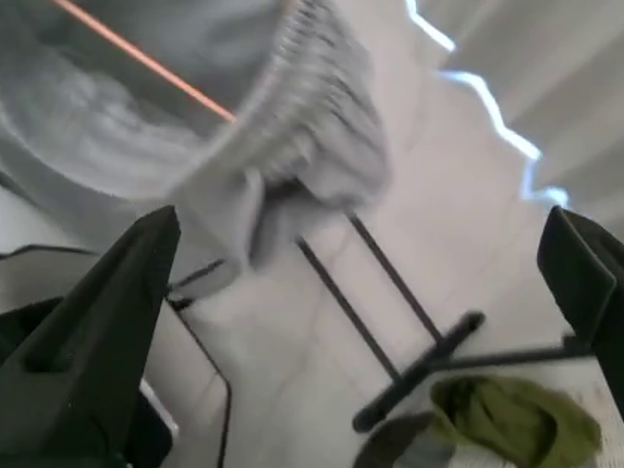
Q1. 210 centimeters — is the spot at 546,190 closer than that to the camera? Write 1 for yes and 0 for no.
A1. 1

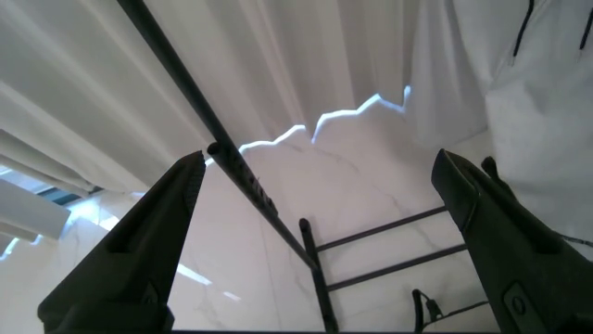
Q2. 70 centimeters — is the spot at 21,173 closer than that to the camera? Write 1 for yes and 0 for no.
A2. 0

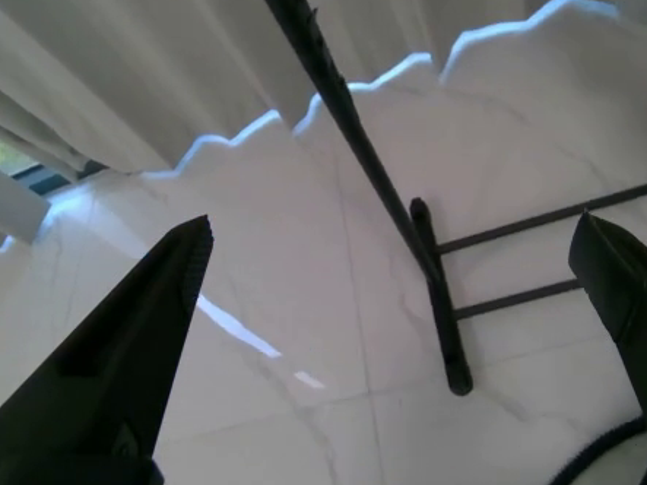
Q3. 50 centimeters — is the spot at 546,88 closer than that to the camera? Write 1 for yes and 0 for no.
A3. 0

